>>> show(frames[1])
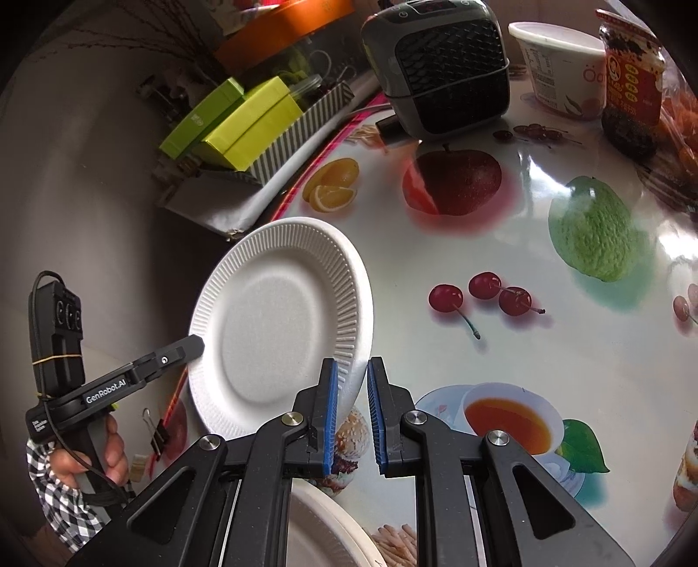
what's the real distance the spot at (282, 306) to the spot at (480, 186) 16.8 cm.
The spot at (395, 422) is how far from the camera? 7.7 cm.
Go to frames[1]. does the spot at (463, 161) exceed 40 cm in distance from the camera No.
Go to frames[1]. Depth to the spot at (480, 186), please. 17.2 cm.
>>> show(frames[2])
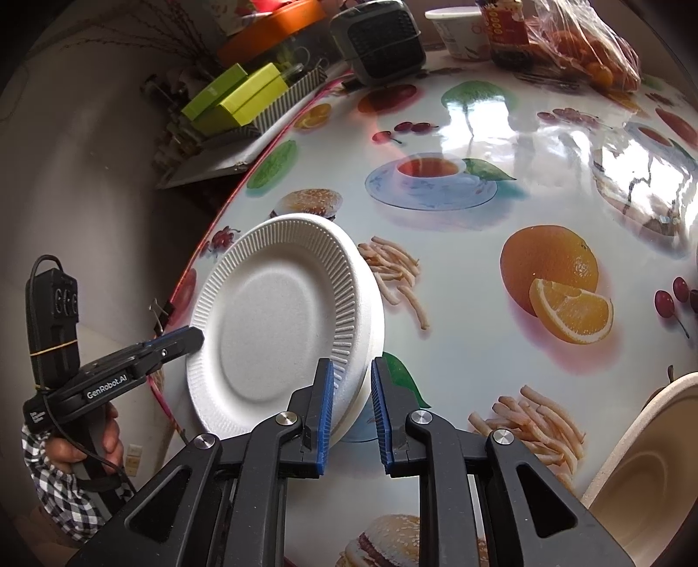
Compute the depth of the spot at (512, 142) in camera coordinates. 16.6 cm.
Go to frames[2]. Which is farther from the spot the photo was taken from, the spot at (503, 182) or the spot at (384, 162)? The spot at (384, 162).
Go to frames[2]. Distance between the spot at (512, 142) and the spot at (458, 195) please 8.2 cm.
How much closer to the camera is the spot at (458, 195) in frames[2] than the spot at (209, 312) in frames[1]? 3.8 cm.
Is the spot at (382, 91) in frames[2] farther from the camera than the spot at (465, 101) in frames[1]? Yes.
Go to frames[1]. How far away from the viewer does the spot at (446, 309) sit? 15.0 cm.
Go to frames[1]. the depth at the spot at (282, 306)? 17.5 cm.
